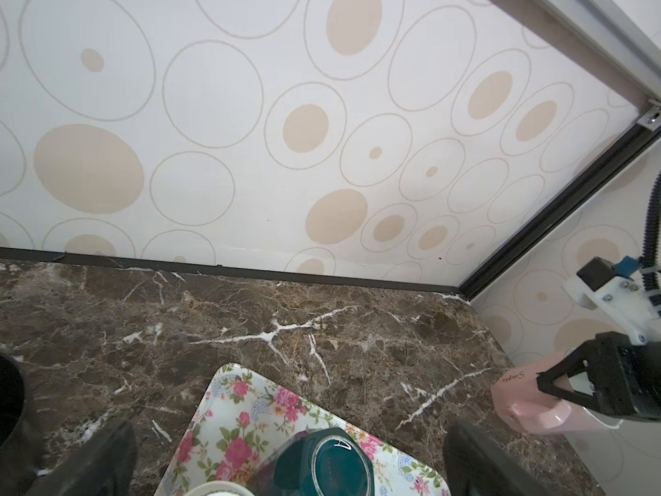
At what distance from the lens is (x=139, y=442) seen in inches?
10.18

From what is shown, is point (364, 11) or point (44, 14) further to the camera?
point (364, 11)

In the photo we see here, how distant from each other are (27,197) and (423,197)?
0.542m

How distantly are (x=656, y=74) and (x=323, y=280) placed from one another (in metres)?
0.528

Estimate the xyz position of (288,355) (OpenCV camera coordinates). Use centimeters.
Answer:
(-5.7, 13.2, 40.3)

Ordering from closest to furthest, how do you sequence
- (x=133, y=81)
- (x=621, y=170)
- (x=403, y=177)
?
(x=133, y=81), (x=403, y=177), (x=621, y=170)

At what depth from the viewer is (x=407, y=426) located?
0.423 metres

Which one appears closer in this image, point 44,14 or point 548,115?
point 44,14

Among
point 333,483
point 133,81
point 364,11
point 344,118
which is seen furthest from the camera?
point 344,118

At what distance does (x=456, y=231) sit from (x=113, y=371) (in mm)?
596

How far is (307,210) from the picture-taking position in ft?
1.572

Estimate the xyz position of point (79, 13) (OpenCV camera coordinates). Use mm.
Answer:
(-207, -181, 240)

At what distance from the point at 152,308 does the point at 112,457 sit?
319 millimetres

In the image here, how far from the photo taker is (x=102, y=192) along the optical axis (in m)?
0.339

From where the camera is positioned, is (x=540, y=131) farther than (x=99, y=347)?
Yes

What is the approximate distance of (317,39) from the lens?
33.0 cm

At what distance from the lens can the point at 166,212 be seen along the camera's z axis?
1.276ft

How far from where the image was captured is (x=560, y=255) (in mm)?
672

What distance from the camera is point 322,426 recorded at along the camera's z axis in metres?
0.356

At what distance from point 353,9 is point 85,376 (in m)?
0.425

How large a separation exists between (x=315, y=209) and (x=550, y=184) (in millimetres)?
448

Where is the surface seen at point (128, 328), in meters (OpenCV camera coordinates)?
(-0.225, 0.084, 0.320)

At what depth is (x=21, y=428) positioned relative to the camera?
0.159m
